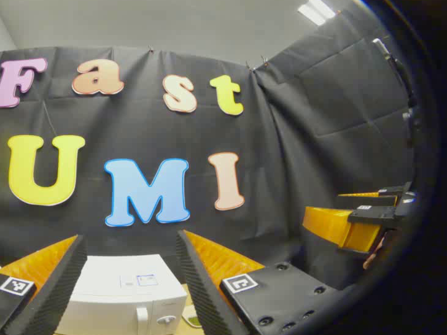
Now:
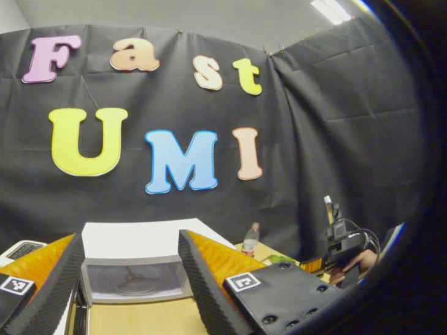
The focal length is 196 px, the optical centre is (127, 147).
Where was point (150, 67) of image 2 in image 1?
[113, 90]
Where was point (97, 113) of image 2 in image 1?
[54, 141]
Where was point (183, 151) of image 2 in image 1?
[148, 182]
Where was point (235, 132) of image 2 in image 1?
[211, 158]
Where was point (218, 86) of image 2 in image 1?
[191, 108]
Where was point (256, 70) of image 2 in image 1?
[236, 88]
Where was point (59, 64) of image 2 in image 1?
[23, 89]
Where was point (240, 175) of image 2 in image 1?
[217, 205]
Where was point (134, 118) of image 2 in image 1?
[94, 145]
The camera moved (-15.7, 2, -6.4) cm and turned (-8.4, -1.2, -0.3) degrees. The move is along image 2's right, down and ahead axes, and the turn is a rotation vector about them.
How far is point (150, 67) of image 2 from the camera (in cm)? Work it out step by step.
Same point in image 1: (113, 90)
Lens distortion: too large to triangulate
Depth by eye ≈ 91.6 cm
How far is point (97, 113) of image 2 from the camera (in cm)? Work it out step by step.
Same point in image 1: (54, 141)
Lens distortion: too large to triangulate
Depth by eye ≈ 85.3 cm
